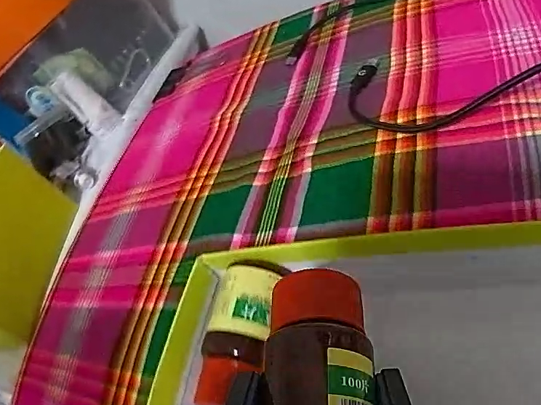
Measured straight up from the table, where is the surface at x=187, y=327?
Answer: 1.1 inches
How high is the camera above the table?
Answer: 5.6 inches
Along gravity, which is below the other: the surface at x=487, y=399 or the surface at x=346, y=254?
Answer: the surface at x=487, y=399
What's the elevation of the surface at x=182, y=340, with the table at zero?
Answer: 1.1 inches
